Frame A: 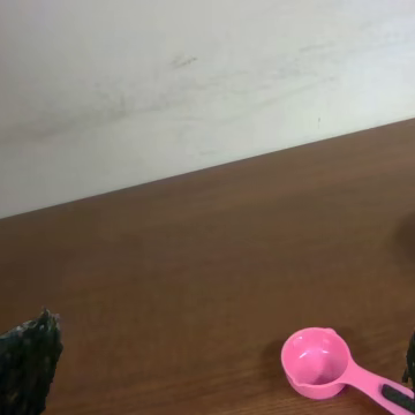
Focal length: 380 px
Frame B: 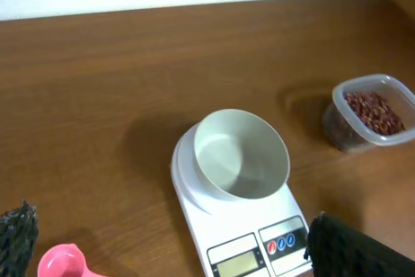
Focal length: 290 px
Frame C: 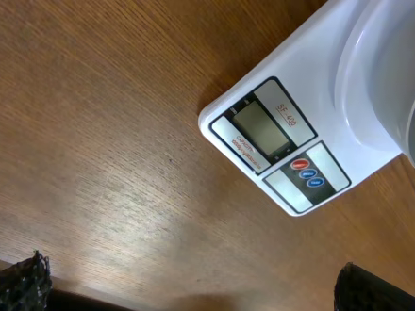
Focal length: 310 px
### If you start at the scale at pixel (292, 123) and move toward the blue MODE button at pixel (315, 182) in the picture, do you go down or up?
Down.

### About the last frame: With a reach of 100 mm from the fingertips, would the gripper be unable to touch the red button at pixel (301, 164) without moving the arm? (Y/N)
Y.

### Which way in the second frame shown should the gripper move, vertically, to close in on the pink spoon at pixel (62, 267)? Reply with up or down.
Down.

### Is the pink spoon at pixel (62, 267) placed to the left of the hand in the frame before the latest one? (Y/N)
Y.

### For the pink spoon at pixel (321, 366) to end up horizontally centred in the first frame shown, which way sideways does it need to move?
Left.

